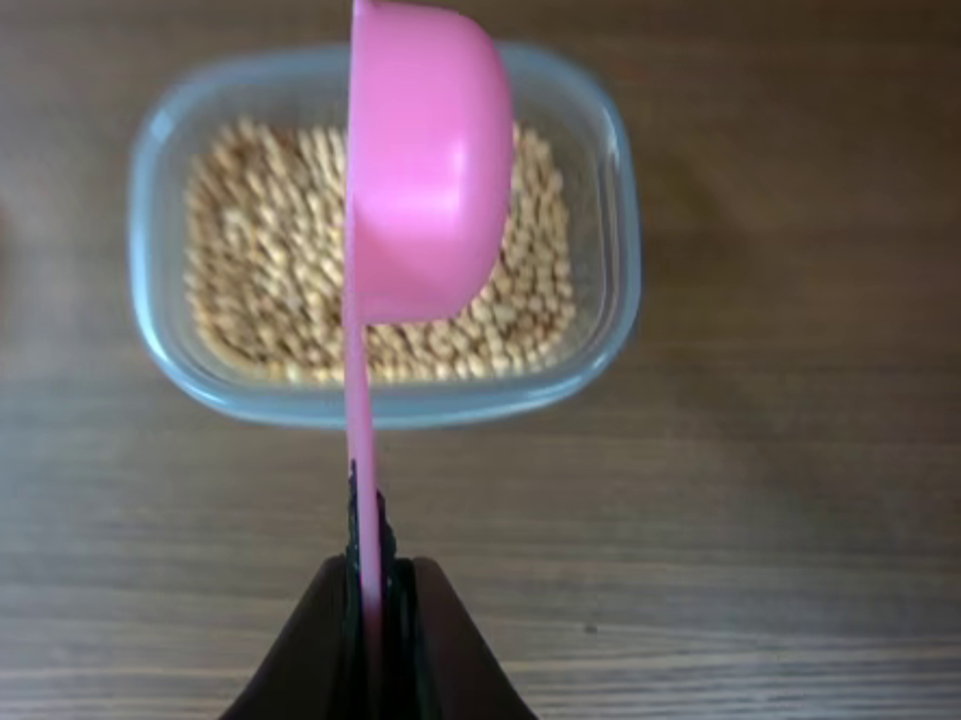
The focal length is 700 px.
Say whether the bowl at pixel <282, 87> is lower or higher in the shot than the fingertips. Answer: Higher
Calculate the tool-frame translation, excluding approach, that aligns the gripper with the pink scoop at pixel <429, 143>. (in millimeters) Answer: Right by 7mm; up by 52mm
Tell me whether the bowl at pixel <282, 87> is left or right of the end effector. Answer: Left
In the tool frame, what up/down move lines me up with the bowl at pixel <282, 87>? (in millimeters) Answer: Up by 49mm
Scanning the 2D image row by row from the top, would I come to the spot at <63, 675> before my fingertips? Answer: No
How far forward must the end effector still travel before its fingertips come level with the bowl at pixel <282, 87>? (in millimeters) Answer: Approx. 173mm
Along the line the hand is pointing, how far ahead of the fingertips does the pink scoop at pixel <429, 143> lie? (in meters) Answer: Approx. 0.043m
